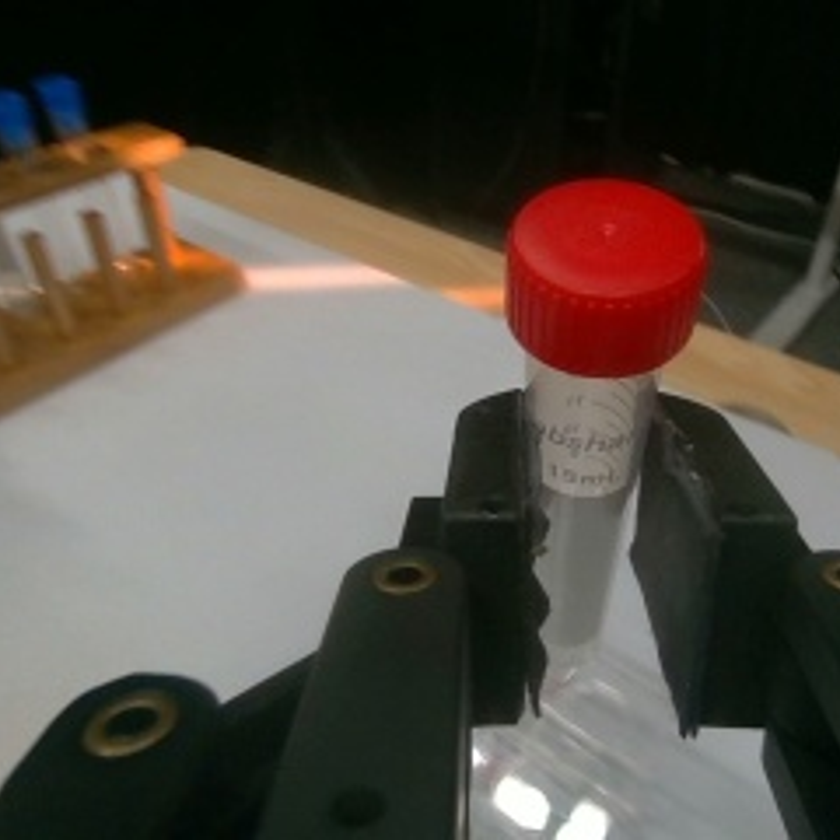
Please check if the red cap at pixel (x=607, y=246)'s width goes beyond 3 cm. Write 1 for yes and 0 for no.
0
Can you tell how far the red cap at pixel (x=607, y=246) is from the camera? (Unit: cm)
6.3 cm
